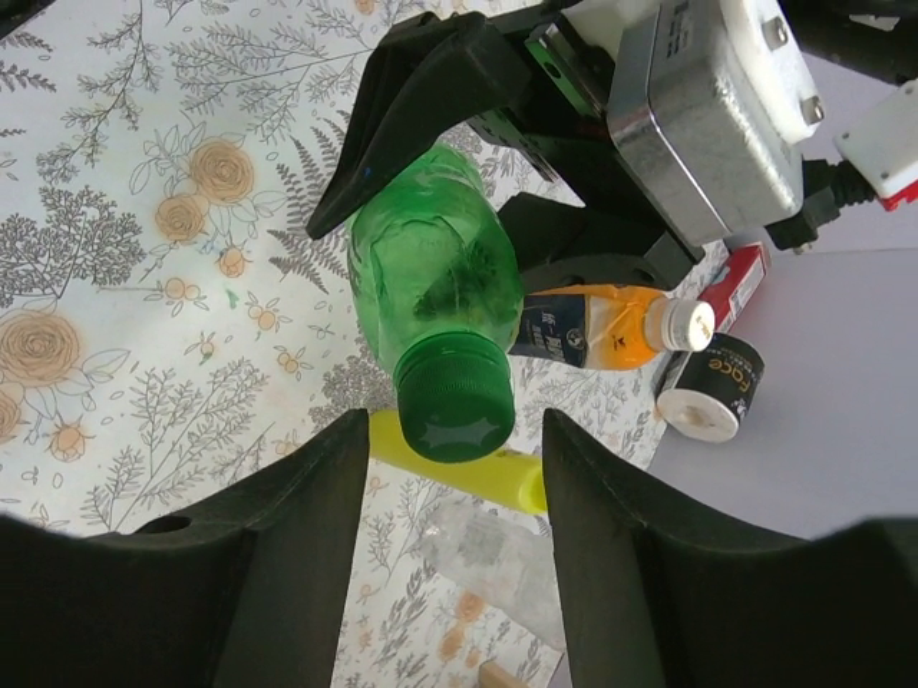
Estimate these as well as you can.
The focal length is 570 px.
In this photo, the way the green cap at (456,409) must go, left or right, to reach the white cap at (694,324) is right.
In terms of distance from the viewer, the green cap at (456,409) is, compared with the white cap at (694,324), closer.
